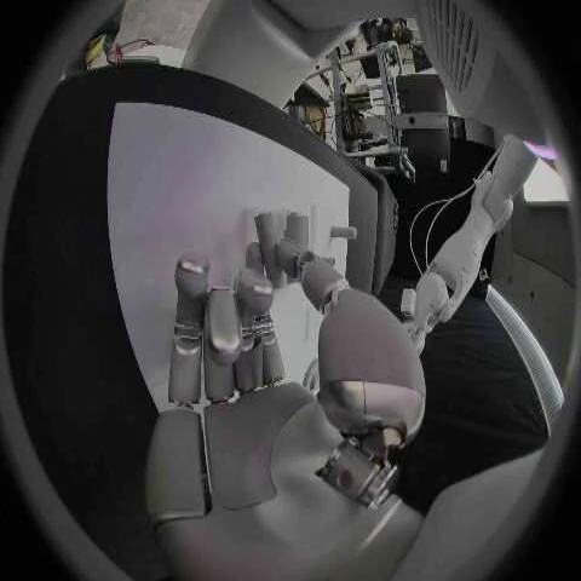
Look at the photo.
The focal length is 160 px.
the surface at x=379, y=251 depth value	92cm
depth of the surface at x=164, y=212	9cm
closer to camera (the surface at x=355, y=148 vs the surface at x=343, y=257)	the surface at x=343, y=257
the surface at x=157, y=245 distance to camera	9cm
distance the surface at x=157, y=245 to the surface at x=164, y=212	2cm
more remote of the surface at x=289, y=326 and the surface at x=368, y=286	the surface at x=368, y=286
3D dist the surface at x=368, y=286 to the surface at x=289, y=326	51cm
